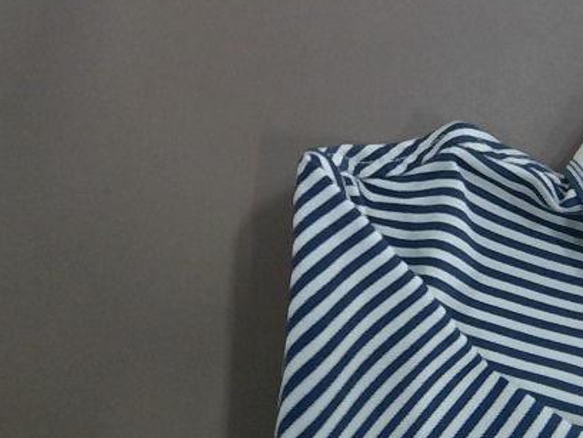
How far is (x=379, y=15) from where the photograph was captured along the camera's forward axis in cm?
24.2

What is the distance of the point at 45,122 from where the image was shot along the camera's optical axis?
0.683ft

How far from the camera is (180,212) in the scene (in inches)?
8.11

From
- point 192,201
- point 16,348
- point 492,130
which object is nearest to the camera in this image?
point 16,348

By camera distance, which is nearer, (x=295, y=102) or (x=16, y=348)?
(x=16, y=348)

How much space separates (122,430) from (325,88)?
127 millimetres

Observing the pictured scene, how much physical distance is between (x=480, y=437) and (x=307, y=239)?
2.97 inches

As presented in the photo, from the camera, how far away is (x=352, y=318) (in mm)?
196

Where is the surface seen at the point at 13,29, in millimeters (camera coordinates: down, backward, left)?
(-62, -217, 90)

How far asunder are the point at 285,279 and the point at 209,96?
6.6 cm

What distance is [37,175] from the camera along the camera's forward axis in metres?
0.203

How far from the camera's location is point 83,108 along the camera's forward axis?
0.695 feet

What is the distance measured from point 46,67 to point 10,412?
0.106 metres

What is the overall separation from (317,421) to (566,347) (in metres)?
0.088

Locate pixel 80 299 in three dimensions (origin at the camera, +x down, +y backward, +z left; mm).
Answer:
(23, -193, 61)

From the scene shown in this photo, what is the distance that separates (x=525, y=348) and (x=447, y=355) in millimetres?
31

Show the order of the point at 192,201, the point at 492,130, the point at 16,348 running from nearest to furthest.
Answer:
the point at 16,348, the point at 192,201, the point at 492,130

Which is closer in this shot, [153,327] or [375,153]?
[153,327]

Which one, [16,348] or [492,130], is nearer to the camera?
[16,348]

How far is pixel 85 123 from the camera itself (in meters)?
0.210

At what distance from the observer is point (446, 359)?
0.200 m

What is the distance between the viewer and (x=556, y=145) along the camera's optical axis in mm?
237

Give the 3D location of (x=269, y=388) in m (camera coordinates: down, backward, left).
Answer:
(0.049, -0.194, 0.006)
